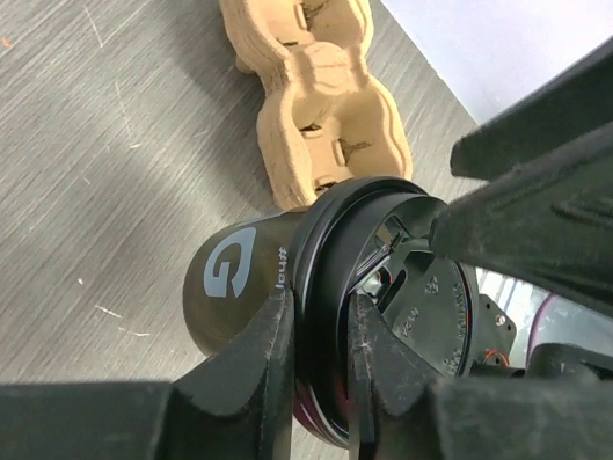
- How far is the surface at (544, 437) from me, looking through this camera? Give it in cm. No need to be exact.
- 3 centimeters
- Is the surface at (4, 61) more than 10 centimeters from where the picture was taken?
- yes
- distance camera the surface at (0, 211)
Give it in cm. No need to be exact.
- 29 centimeters
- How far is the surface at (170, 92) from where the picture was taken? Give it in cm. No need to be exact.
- 36 centimeters
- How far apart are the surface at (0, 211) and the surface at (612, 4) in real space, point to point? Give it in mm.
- 505 millimeters
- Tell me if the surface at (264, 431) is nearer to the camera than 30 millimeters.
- no
